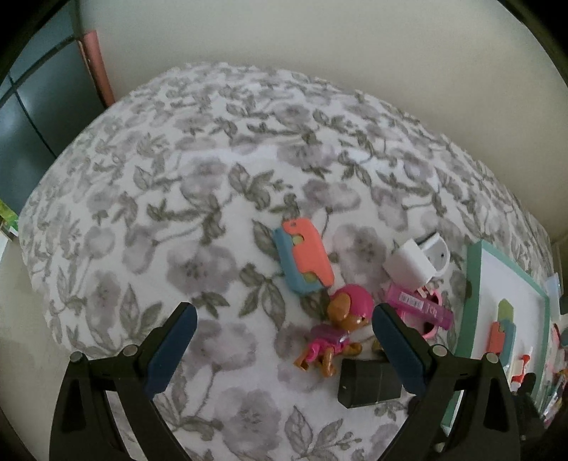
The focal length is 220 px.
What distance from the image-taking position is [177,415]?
0.138 m

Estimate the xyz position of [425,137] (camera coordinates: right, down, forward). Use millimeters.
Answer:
(276, -205, 319)

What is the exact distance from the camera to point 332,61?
0.361 metres

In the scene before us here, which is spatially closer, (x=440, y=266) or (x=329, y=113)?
(x=440, y=266)

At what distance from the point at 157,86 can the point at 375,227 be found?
24.37 inches

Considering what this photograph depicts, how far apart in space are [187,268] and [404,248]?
207 millimetres

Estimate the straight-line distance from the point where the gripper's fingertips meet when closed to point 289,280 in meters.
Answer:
0.059

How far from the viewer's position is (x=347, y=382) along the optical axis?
0.145 metres

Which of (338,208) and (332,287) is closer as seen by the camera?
(332,287)

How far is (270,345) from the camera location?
6.90 inches

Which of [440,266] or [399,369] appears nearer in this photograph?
[399,369]

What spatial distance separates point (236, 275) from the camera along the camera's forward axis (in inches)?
7.91

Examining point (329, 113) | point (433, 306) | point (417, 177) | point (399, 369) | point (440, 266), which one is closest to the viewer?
point (399, 369)

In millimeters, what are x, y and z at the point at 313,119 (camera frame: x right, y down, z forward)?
(49, -202, 312)

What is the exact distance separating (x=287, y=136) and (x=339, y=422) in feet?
1.154

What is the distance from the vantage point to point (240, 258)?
0.209 m

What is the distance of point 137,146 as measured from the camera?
0.282m

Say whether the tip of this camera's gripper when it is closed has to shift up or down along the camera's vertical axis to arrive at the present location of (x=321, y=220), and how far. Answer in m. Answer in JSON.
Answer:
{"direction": "up", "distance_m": 0.060}

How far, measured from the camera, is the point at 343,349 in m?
0.164

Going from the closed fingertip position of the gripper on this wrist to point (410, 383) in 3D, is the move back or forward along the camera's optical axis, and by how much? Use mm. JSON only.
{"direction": "back", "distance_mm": 68}

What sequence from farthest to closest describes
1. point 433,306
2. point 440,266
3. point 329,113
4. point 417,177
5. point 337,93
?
1. point 337,93
2. point 329,113
3. point 417,177
4. point 440,266
5. point 433,306

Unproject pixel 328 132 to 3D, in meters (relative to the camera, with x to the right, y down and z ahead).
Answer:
(0.070, -0.169, 0.296)

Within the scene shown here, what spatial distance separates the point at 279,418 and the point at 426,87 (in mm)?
599

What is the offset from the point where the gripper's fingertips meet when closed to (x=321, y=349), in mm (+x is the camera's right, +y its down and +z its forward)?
(29, 44, 18)

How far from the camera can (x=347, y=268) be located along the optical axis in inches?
8.20

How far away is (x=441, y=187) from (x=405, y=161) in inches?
2.88

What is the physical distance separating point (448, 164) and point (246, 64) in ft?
1.783
